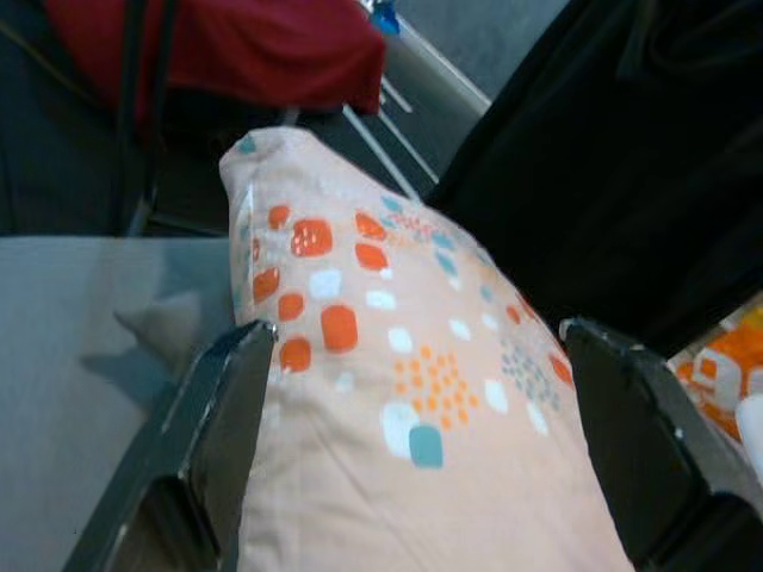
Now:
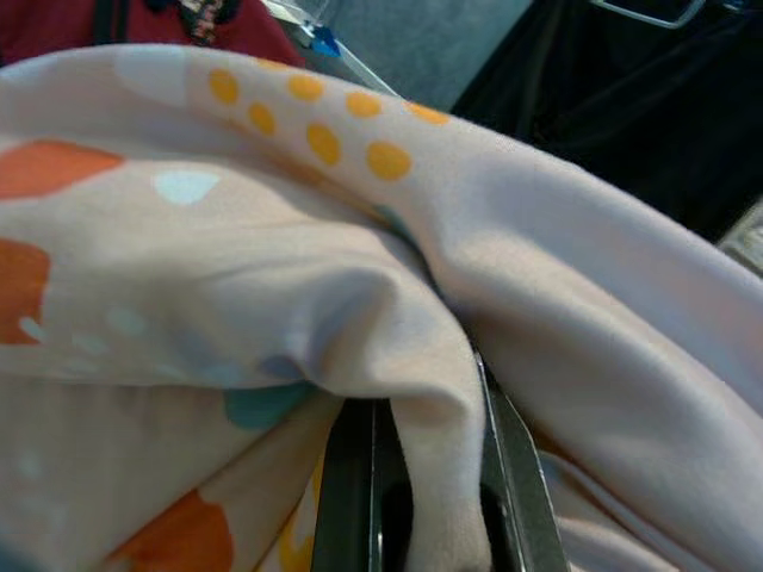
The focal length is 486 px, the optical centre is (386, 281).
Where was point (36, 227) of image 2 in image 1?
out of view
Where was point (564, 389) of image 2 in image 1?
out of view
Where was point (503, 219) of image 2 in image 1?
out of view
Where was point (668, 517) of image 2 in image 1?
out of view
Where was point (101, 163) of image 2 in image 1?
out of view
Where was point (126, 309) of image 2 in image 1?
out of view
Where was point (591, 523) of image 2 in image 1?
out of view
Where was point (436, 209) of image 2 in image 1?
out of view
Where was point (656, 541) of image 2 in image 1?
out of view
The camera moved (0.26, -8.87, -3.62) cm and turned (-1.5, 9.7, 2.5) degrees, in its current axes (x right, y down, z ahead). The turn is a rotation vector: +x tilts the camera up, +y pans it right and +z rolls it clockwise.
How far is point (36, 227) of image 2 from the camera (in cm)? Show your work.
Same point in image 1: out of view, so can't triangulate
Depth by eye ~ 7.6 cm
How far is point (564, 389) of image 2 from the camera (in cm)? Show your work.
Same point in image 1: out of view, so can't triangulate
Depth by eye ~ 7.9 cm
